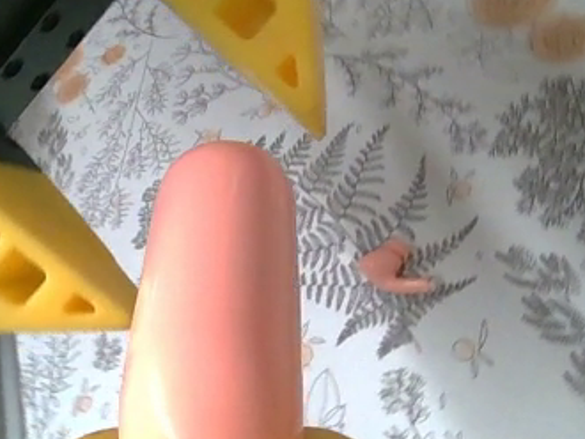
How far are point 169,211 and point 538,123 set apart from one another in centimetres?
25.8

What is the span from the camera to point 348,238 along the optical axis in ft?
1.058

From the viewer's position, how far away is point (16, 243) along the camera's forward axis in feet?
0.446

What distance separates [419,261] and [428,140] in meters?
0.064

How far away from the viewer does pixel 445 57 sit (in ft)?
1.175

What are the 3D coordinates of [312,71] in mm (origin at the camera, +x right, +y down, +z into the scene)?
(4, -30, 142)

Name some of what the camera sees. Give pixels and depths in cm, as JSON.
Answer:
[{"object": "earbud", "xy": [392, 264], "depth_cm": 29.6}]

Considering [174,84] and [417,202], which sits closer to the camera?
[417,202]

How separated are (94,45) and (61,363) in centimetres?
26.7

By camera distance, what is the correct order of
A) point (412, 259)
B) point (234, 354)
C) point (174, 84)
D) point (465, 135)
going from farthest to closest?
point (174, 84) > point (465, 135) > point (412, 259) > point (234, 354)

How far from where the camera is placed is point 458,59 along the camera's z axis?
35.4cm

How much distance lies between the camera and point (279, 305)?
0.083m

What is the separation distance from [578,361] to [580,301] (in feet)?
0.076

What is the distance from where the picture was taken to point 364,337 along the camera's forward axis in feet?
0.960

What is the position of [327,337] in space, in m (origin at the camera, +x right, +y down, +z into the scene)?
(0.014, 0.050, 0.299)

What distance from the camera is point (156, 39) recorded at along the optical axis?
1.574ft

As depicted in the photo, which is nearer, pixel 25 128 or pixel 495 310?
pixel 495 310

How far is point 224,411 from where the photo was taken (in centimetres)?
7.2
